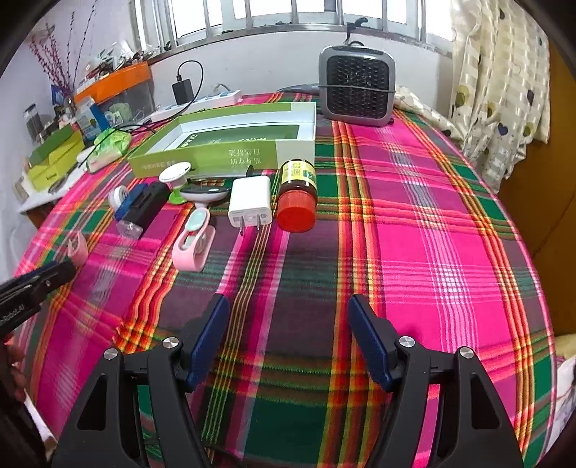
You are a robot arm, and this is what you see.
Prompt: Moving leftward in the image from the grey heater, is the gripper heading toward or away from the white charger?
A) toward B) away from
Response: A

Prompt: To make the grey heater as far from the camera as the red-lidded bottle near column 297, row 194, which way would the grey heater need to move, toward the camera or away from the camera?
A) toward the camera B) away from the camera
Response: A

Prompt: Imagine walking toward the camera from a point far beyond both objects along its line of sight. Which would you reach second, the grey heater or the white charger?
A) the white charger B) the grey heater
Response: A

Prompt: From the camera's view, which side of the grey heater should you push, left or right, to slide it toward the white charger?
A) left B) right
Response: B

